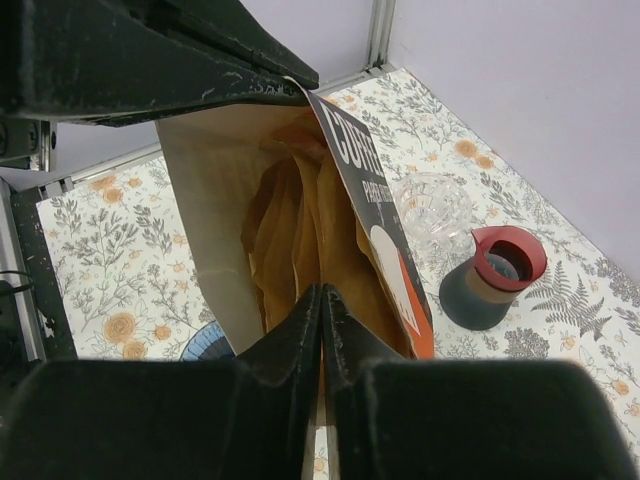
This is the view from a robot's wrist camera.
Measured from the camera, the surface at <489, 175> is 65.3 cm away.
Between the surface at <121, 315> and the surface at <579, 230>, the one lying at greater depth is the surface at <579, 230>.
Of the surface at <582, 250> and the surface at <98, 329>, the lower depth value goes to the surface at <98, 329>.
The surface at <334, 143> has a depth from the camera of 14.5 cm.
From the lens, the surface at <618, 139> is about 49.4 cm away.
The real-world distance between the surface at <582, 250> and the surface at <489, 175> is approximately 18.1 cm.
